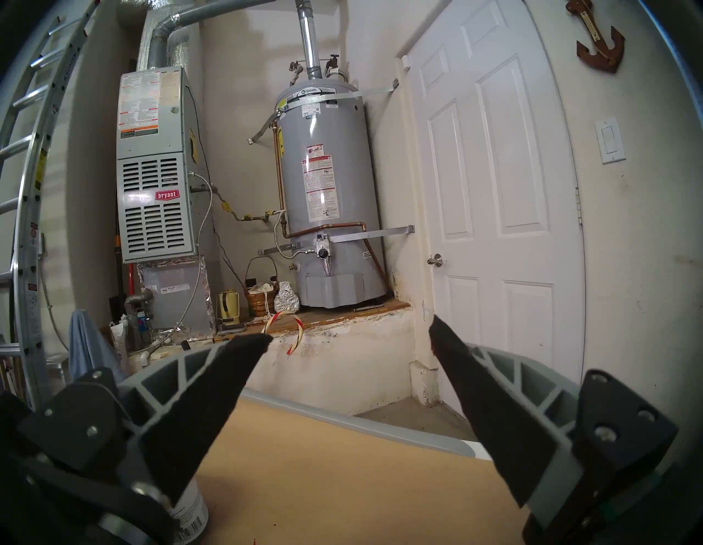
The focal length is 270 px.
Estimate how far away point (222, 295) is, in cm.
150.0
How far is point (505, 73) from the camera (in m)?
0.83
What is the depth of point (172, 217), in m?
1.21
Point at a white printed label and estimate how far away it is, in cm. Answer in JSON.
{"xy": [318, 171], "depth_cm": 158.2}
